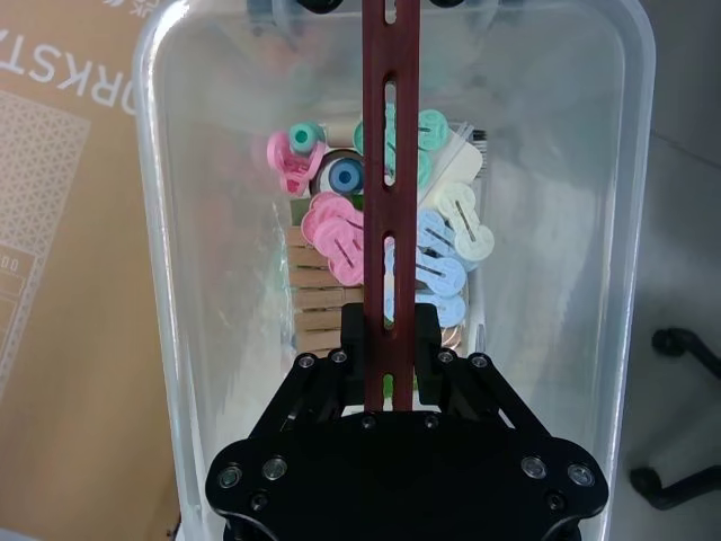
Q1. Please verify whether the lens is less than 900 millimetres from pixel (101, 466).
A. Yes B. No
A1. A

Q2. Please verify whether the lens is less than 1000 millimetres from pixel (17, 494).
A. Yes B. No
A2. A

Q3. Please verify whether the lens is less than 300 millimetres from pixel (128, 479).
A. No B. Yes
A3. A

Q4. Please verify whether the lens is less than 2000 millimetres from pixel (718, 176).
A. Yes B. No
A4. A

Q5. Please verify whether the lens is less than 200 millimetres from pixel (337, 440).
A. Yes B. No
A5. A

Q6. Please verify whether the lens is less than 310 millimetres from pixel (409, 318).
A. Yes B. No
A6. A

